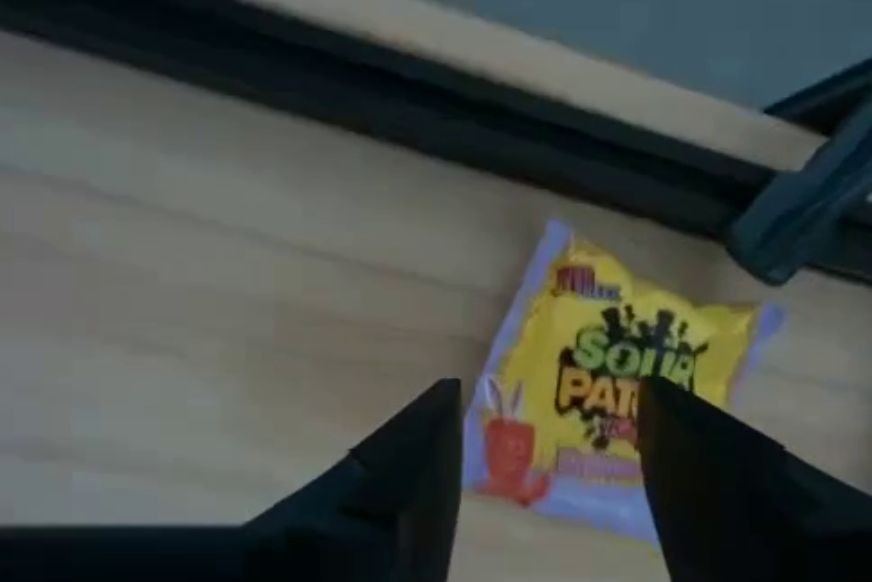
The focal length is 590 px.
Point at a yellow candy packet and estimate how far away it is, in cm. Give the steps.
Position in the image: (597, 332)
Edge pixels: (564, 516), (655, 286)
Size in pixels = √((655 - 564)² + (516 - 286)²) = 247 px
True size ≈ 6.7 cm
Depth = focal length × true size / size in pixels = 590 × 6.7 / 247 = 16.0 cm
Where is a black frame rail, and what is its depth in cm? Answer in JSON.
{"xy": [145, 20], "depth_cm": 14.0}
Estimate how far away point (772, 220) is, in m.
0.148
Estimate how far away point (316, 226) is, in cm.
16.1
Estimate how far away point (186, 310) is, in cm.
15.7
